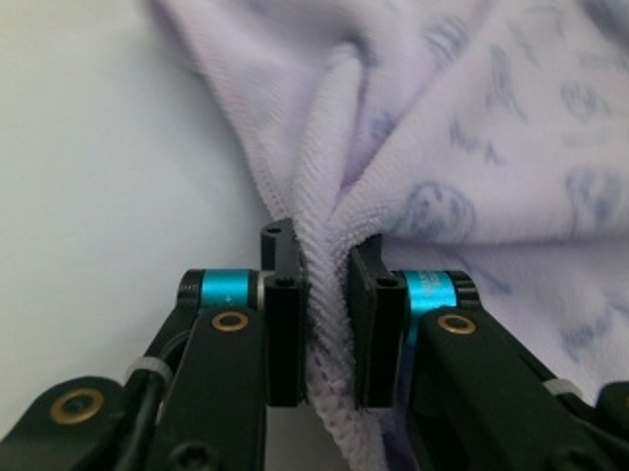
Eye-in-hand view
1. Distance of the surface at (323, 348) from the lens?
The camera is 85 mm from the surface at (323, 348).
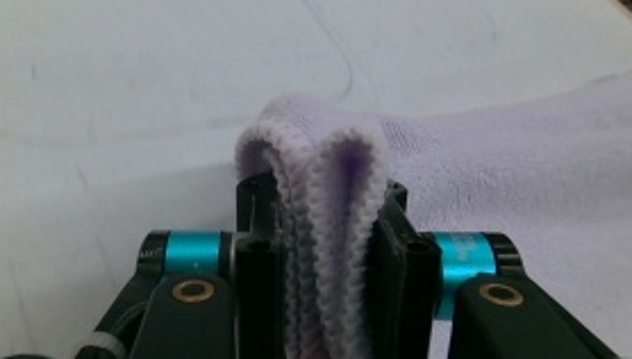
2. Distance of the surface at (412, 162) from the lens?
The camera is 175 mm from the surface at (412, 162).
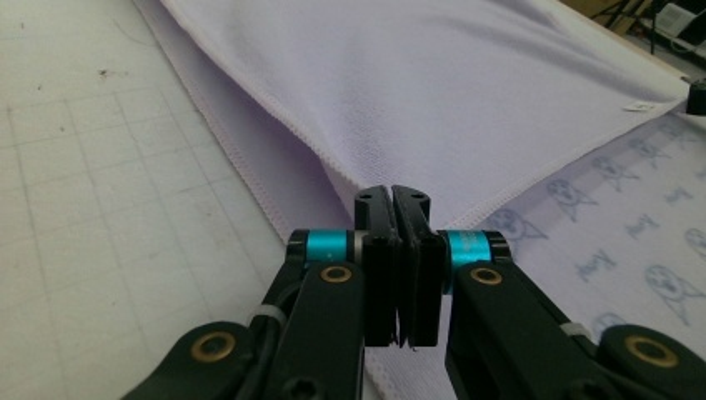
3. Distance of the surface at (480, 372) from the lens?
The camera is 69 mm from the surface at (480, 372).
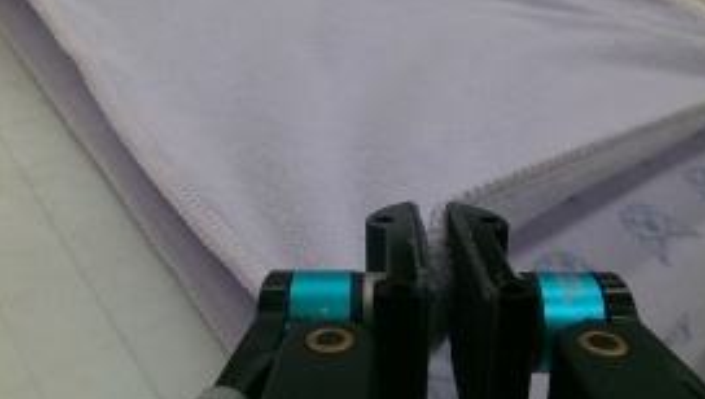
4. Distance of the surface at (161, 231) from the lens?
The camera is 158 mm from the surface at (161, 231).
